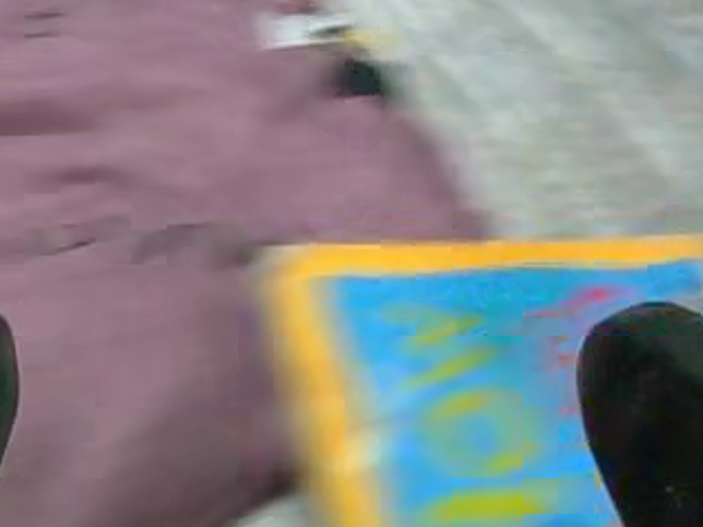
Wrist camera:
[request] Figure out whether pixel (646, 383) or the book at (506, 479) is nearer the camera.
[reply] Pixel (646, 383)
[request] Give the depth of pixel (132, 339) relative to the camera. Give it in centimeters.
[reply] About 22.6cm
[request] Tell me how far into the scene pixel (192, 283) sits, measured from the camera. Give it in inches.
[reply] About 9.9in
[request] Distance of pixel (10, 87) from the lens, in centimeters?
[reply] About 38.3cm
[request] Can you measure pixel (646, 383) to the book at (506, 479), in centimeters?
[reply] About 17.8cm
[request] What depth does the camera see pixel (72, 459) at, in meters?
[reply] About 0.198m
